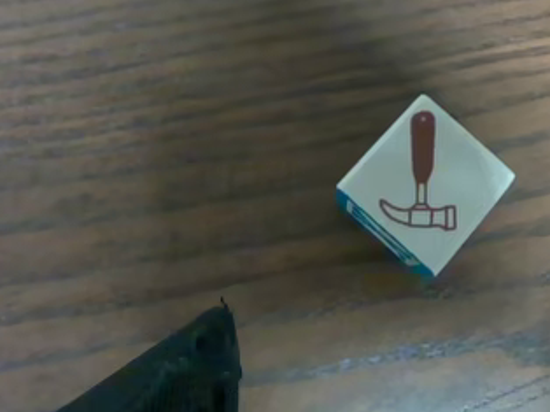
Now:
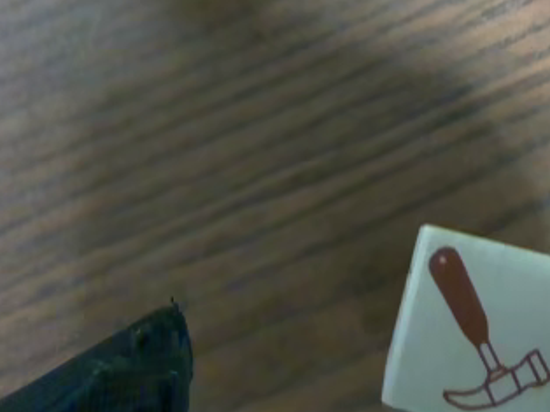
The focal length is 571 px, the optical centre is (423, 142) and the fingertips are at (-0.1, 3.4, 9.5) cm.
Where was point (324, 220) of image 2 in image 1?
[366, 117]
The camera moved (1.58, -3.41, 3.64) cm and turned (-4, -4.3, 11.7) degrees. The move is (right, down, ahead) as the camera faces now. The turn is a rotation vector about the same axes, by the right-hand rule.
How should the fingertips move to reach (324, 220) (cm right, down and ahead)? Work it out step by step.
Same point in image 1: (366, 117)
Lens distortion: small
With the camera's turn undone = (366, 117) rotated by (4, 4.3, -11.7) degrees = (401, 85)
Disparity in y = 85 − 220 = -135 px
Pixels from centre = 85 − 142 = -57 px
Depth = (focal length × move down − pixels from centre × move ahead) / disparity = (571 × (-3.41) − (-57) × 3.64) / (-135) = (-1947.11 − (-207.48)) / (-135) = -1739.63 / (-135) = 12.9 cm
Right of the camera = (x − centre x) × depth / focal length = (324 − 423) × 12.9 / 571 = -2.2 cm
Down from the camera = (y − centre y) × depth / focal length = (220 − 142) × 12.9 / 571 = 1.8 cm
From the fingertips = (right, down, depth) − fingertips = (-2.2, 1.8, 12.9) − (-0.1, 3.4, 9.5) = (-2.1, -1.6, 3.4) cm
Between the fingers? no
